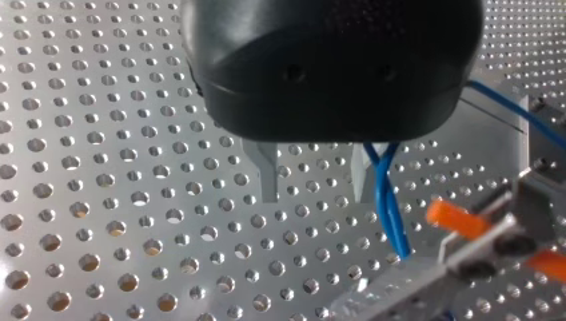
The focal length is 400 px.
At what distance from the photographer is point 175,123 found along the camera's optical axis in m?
0.245

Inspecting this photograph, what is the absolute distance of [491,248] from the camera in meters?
0.048

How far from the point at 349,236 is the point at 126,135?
0.141 meters

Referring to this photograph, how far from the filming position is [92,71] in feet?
0.814

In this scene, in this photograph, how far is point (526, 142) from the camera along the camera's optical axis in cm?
33.7

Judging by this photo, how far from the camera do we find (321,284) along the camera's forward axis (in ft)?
0.706

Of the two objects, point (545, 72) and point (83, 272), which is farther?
point (545, 72)

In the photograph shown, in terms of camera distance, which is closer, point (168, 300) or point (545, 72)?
point (168, 300)

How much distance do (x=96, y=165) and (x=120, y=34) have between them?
10.8 centimetres

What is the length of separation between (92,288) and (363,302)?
15.0cm

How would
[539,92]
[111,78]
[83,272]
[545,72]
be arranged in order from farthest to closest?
[545,72]
[539,92]
[111,78]
[83,272]

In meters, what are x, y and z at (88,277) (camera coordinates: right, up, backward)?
(-0.090, -0.047, -0.184)

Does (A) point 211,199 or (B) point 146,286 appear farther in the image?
(A) point 211,199

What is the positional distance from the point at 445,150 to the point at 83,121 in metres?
0.245

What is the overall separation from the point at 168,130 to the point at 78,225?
0.075m

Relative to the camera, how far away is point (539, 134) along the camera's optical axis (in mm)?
347

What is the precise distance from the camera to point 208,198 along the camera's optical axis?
0.224 m

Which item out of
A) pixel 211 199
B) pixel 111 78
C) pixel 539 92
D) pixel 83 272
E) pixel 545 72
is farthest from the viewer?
pixel 545 72

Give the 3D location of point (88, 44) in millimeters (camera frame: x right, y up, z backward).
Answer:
(-126, 81, -259)

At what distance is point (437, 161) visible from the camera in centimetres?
29.5

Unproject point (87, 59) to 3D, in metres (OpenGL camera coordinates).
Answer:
(-0.124, 0.070, -0.252)

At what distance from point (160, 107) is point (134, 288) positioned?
111 mm

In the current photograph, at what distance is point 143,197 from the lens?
0.216 meters
